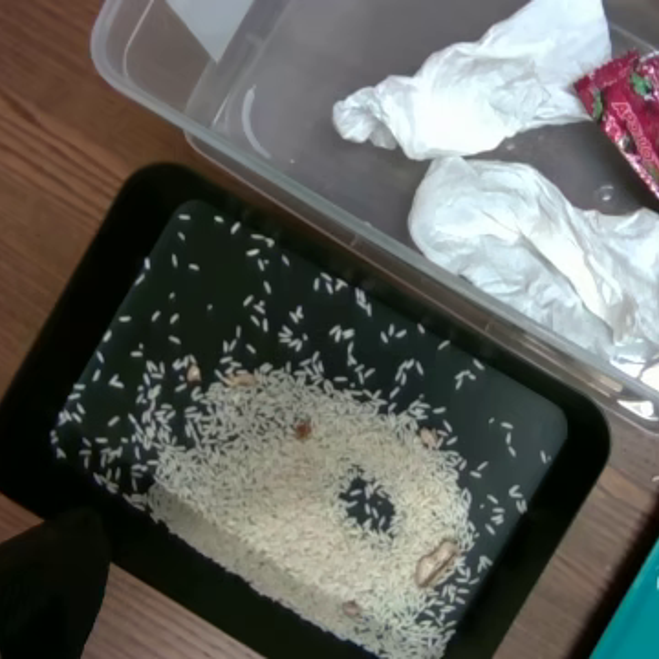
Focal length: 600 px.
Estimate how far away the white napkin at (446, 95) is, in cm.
30.8
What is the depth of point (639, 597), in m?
0.311
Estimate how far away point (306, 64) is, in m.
0.325
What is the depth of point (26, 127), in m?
0.337
